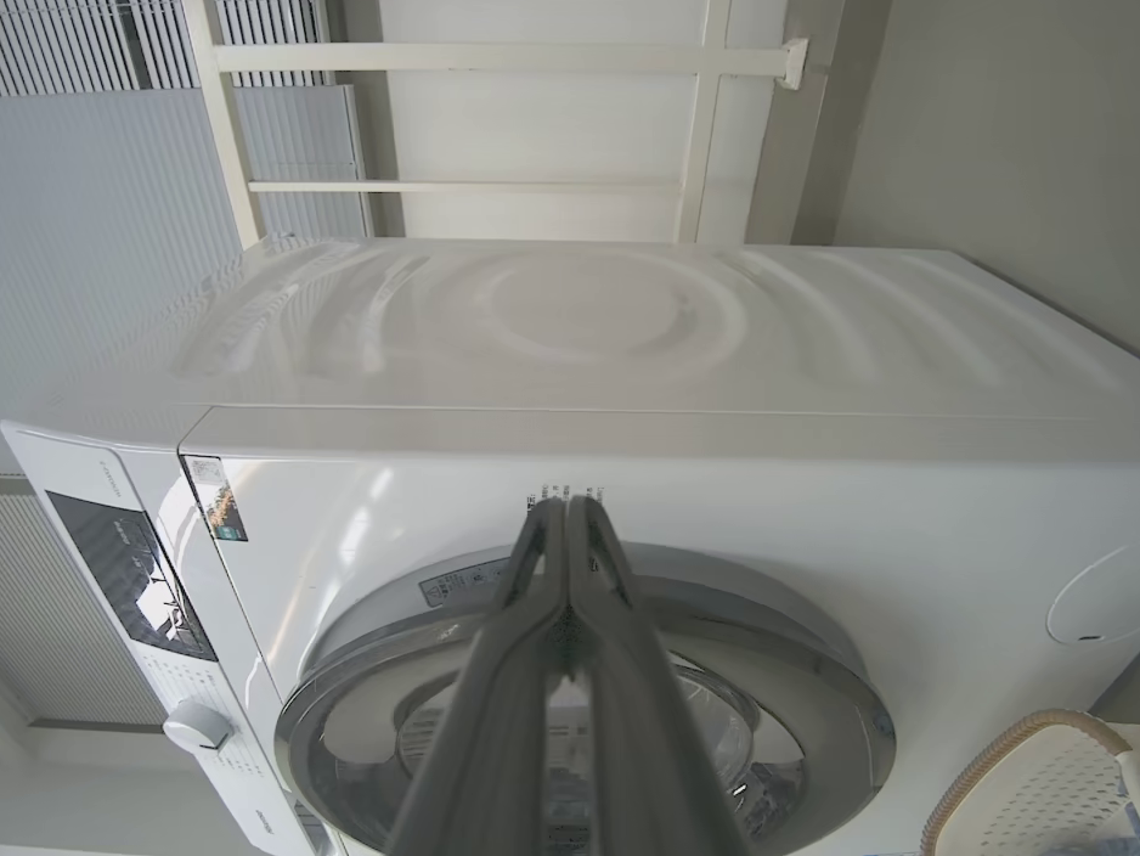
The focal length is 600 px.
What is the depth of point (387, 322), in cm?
44.0
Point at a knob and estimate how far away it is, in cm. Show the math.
Location: (197, 725)
Endpoints: (173, 711), (222, 744)
Size in pixels = √((222 − 173)² + (744 − 711)²) = 59 px
Real size ≈ 4.7 cm
Depth = focal length × real size ÷ size in pixels = 600 × 4.7 ÷ 59 = 47.8 cm
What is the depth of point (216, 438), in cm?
32.6
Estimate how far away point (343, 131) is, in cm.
101.1
